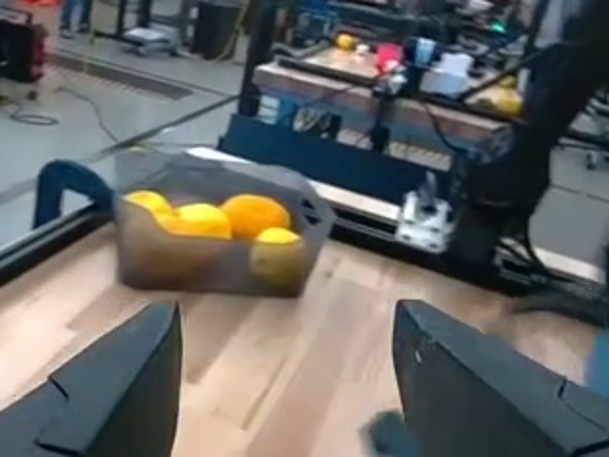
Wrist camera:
**Give the depth of the spot at (30, 282) relative to the camera.**
The estimated depth of the spot at (30, 282) from the camera is 51 cm.

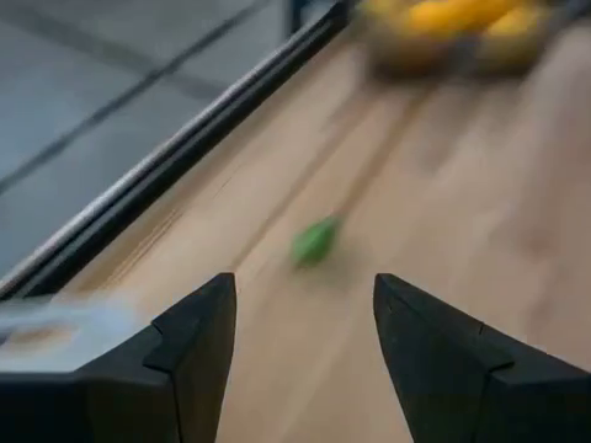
**Give the depth of the spot at (582, 80) relative to the camera.**
The estimated depth of the spot at (582, 80) from the camera is 41 cm.

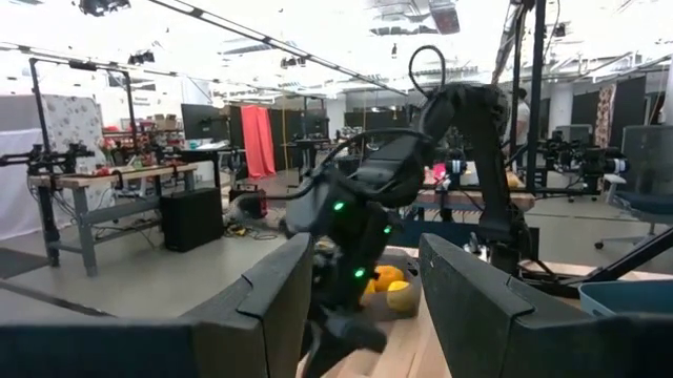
**Give the depth of the spot at (178, 29) relative to the camera.**
The estimated depth of the spot at (178, 29) from the camera is 493 cm.

